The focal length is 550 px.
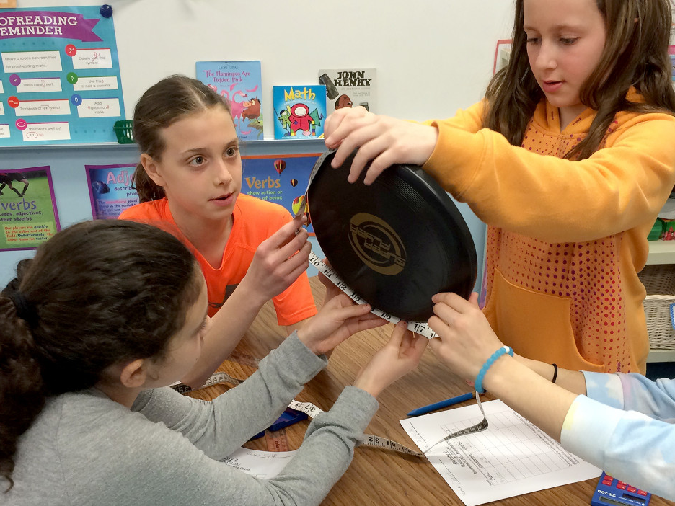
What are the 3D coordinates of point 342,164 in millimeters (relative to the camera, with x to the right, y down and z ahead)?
(8, -127, 789)

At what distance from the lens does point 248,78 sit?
7.68 ft

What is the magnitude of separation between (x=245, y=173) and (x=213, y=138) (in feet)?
3.71

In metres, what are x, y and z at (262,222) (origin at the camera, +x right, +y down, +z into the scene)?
(-0.22, -0.09, 1.62)

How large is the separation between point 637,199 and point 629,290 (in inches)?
14.0

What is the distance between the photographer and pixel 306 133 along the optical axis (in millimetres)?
2455

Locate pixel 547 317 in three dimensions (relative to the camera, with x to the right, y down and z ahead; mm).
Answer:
(429, 132, 1124)

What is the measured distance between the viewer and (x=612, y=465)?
698mm

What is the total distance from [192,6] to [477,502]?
7.01 feet

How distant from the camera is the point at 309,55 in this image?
2359 mm

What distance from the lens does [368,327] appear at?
110 centimetres

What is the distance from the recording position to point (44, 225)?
8.23ft

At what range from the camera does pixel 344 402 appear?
94 centimetres

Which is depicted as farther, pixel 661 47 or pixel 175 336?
pixel 661 47

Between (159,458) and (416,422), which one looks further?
(416,422)

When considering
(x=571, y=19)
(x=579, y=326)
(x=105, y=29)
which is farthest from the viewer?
(x=105, y=29)

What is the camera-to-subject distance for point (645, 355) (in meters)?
1.20

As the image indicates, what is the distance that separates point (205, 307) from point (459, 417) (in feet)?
1.73

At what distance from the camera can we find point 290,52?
2342 mm

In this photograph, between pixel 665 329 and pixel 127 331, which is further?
pixel 665 329

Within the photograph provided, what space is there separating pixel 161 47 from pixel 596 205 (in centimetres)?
203

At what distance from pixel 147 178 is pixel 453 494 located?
126cm

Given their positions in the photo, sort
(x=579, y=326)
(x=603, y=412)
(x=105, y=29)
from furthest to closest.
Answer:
1. (x=105, y=29)
2. (x=579, y=326)
3. (x=603, y=412)
